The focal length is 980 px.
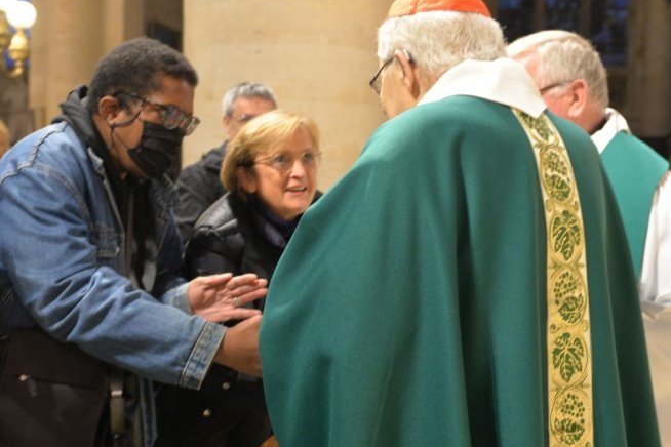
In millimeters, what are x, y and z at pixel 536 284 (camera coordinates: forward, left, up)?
(1672, -340, -103)

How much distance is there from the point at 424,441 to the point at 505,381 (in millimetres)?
169

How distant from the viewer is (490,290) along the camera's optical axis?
167 centimetres

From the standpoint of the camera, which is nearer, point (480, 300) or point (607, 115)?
point (480, 300)

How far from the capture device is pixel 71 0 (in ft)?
41.3

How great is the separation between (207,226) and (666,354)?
4.47ft

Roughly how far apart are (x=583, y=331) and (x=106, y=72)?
1.24 meters

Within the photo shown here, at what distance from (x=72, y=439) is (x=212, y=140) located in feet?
13.7

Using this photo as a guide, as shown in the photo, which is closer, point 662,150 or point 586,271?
point 586,271

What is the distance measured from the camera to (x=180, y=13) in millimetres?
17549

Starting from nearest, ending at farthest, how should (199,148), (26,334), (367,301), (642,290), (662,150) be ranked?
(367,301)
(26,334)
(642,290)
(199,148)
(662,150)

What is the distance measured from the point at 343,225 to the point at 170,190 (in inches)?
42.2

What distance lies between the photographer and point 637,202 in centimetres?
264

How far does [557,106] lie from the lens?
2.65 m

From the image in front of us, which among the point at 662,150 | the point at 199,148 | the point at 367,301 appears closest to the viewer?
the point at 367,301

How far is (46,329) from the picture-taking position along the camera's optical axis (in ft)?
6.84

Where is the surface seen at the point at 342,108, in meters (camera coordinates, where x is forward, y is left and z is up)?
(6.15, -0.04, 0.72)

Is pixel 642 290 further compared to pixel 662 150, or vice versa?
pixel 662 150

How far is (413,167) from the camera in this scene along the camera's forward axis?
165cm

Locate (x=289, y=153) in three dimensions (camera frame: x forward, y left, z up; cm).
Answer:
(296, 14, 21)

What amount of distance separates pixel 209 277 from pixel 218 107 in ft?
12.6

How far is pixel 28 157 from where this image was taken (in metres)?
2.16

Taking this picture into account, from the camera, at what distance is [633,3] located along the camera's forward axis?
2026 cm
